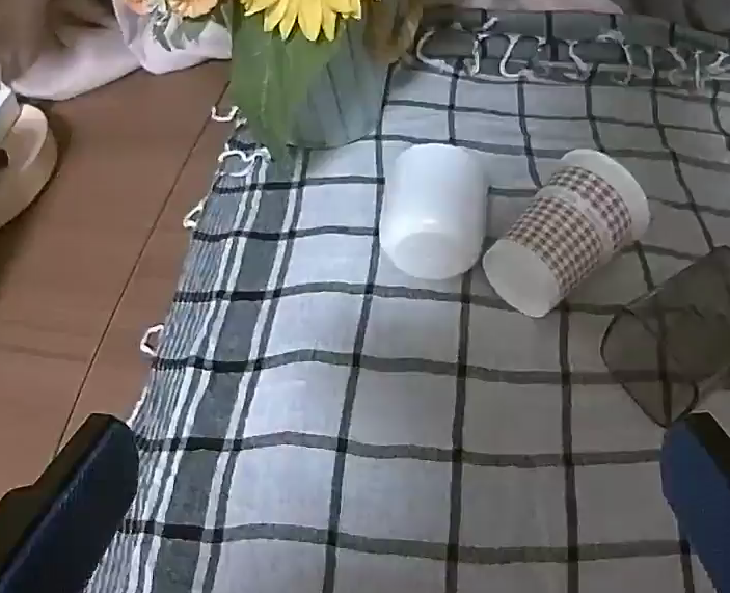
Measured from the camera, the spot at (402, 286) is 41 cm away.
A string stretched from the spot at (402, 286) to the spot at (160, 473) would measure 19 cm.
Comparing how far the spot at (322, 58) and the spot at (434, 72) are from the camera, the farther is the spot at (434, 72).
